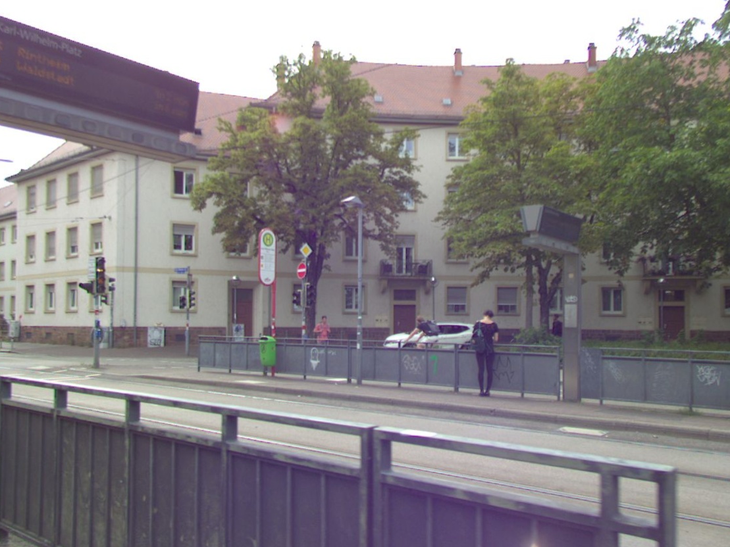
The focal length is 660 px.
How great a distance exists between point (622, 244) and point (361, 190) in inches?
585

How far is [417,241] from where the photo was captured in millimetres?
39281

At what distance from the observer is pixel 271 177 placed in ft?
98.7

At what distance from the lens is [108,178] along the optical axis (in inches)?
1342

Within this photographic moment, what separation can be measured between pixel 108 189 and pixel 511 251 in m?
21.2

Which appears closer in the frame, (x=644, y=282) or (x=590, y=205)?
(x=590, y=205)

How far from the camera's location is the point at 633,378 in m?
10.9

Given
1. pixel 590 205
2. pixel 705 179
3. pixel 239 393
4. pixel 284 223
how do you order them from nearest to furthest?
pixel 239 393
pixel 705 179
pixel 590 205
pixel 284 223

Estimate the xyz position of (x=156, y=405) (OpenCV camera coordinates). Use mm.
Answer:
(-3675, 2274, 11453)

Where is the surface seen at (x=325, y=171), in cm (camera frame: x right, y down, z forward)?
(-201, -496, 3315)

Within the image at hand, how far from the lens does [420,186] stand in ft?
130

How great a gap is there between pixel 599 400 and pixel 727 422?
9.58 ft

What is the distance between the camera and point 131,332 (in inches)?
1328

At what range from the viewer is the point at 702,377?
10.2m

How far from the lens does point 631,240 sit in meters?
23.0

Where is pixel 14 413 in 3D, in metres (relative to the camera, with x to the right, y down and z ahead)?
(-5.67, 2.22, 10.44)

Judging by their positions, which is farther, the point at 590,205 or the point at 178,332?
the point at 178,332

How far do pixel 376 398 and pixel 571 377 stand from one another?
3.42 m

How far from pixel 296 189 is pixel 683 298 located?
22.7m

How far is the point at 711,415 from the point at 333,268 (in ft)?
97.5

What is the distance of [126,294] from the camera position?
3359 cm

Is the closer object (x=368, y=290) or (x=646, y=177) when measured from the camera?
(x=646, y=177)

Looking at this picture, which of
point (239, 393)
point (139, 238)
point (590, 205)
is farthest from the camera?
point (139, 238)
